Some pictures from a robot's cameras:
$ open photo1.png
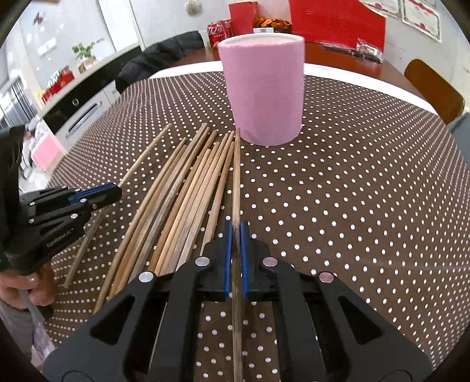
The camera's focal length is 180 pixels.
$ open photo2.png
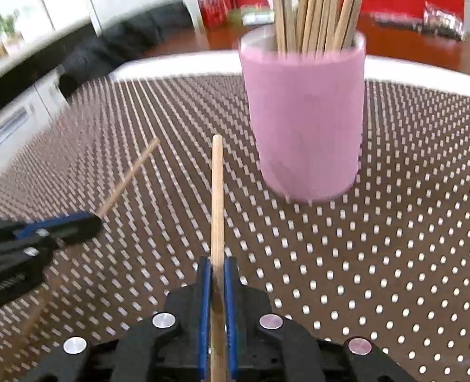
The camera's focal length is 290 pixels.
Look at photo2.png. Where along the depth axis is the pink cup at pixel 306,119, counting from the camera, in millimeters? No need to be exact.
162 millimeters.
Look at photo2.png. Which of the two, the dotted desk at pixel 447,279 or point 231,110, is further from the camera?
Point 231,110.
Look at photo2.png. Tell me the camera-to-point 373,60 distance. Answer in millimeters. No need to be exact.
362 millimeters.
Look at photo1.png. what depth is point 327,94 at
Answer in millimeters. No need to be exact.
243 millimeters.
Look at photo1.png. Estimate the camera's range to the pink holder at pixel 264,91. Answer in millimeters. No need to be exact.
142 millimeters.
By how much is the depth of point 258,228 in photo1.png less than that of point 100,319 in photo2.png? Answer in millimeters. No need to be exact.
30 millimeters.
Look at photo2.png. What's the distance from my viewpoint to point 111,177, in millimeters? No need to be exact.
278 millimeters.
